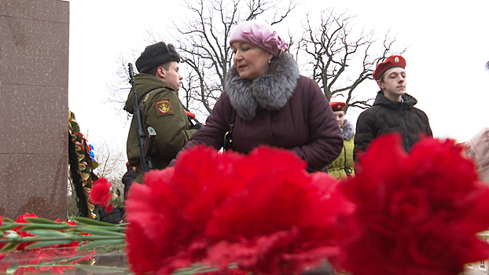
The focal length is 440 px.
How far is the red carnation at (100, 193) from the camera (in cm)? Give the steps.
Edge pixels: (102, 177), (102, 207)
Real size ≈ 10.5 cm
Apparent size = 207 - 177 = 30 px
Distance from the camera = focal length × real size / apparent size = 440 × 10.5 / 30 = 154.0 cm
